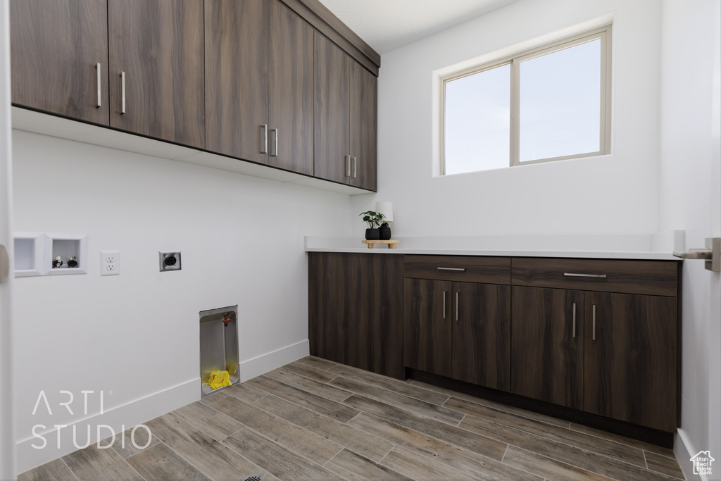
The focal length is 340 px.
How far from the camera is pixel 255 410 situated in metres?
1.87

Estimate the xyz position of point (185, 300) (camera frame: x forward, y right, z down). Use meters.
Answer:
(1.98, -1.02, 0.35)

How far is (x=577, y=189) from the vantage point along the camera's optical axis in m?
2.17

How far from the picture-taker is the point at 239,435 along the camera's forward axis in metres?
1.64

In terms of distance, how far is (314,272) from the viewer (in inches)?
109

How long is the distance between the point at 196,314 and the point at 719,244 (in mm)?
2264

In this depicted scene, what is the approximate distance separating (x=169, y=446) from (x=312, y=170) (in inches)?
68.1

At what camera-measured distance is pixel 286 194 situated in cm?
263

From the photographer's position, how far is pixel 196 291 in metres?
2.04

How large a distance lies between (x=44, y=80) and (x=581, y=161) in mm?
2701

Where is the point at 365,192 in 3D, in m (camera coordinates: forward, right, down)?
(3.09, 0.05, -0.43)

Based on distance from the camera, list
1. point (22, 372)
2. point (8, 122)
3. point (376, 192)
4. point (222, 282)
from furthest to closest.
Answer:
point (376, 192)
point (222, 282)
point (22, 372)
point (8, 122)

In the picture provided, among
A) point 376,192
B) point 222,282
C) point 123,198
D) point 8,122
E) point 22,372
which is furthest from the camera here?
point 376,192

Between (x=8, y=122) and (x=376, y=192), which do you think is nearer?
(x=8, y=122)

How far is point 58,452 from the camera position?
58.2 inches

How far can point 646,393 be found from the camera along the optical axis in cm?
154

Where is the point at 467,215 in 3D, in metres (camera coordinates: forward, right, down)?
(2.59, 0.81, -0.19)

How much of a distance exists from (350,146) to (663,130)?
76.3 inches

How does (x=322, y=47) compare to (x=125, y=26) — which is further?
(x=322, y=47)

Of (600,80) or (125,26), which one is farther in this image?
(600,80)

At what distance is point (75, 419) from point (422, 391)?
177 centimetres

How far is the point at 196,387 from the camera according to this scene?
2.01 metres

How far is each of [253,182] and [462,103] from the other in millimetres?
1768
